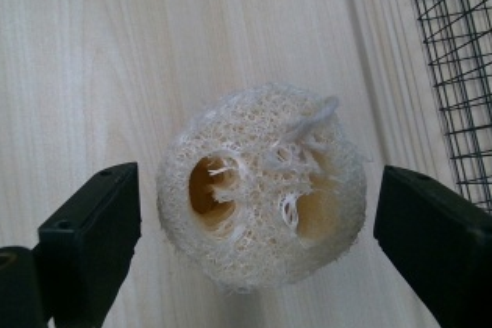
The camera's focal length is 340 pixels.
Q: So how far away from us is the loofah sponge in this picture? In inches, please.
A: I'd say 3.9 in.
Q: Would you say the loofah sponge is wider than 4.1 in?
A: Nope
